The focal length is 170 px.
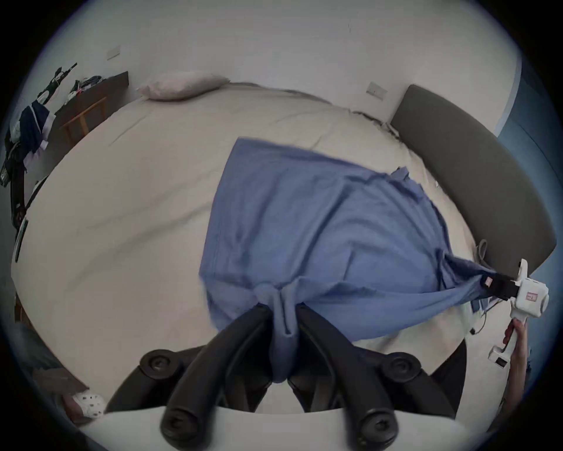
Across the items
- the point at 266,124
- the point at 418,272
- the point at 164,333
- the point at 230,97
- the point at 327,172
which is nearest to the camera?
the point at 164,333

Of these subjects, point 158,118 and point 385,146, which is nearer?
point 158,118

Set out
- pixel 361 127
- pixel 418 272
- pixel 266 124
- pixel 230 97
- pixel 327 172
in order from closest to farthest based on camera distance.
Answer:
1. pixel 418 272
2. pixel 327 172
3. pixel 266 124
4. pixel 230 97
5. pixel 361 127

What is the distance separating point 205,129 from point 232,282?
0.448m

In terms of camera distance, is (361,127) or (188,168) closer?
(188,168)

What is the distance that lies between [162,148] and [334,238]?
0.452m

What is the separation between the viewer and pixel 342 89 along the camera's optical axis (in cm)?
92.2

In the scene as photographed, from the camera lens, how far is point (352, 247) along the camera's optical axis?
0.263m

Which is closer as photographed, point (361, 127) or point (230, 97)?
point (230, 97)

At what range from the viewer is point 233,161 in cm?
33.2

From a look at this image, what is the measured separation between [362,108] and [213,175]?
1374 mm

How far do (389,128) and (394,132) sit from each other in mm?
63

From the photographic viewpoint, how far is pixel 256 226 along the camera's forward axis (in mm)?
250

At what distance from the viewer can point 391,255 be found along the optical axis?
272 millimetres

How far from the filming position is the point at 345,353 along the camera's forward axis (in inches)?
2.02

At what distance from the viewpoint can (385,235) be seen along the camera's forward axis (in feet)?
0.957

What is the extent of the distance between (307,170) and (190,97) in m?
0.762

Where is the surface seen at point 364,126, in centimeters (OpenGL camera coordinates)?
(51.9, 62.4, -83.7)

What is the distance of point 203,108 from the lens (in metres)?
0.507

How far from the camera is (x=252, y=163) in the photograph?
33.7 cm

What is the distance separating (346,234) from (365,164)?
34.2 centimetres

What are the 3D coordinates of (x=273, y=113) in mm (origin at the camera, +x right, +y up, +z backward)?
(-34, 449, -567)

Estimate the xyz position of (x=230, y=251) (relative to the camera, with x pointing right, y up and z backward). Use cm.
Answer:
(-6.9, -3.5, -21.8)
